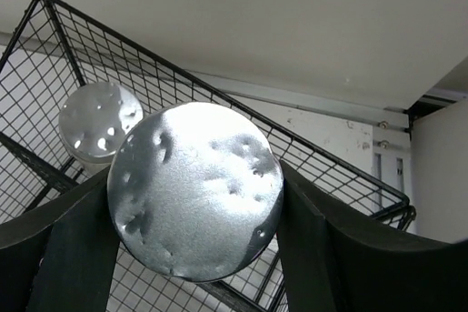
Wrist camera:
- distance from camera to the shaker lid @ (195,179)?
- Around 11.4 cm.
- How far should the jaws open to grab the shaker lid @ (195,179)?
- Around 5.6 cm.
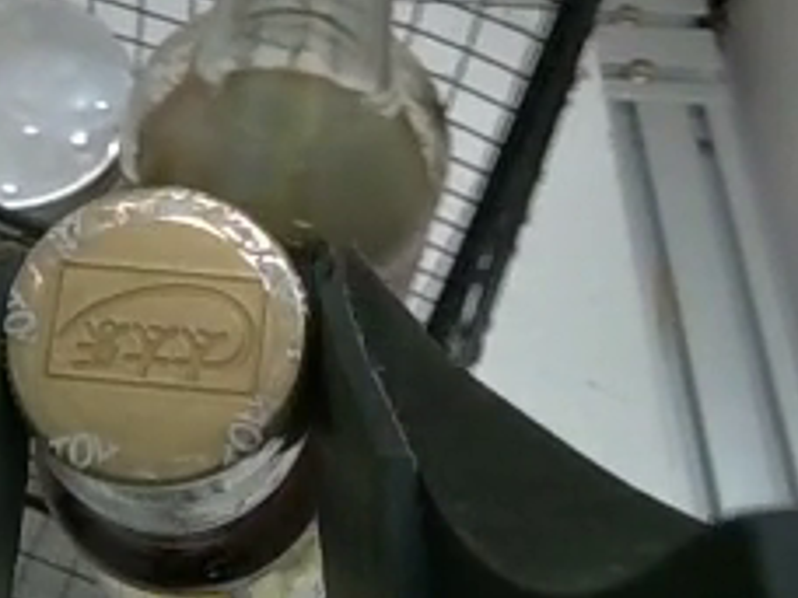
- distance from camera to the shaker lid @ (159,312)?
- Around 12.5 cm.
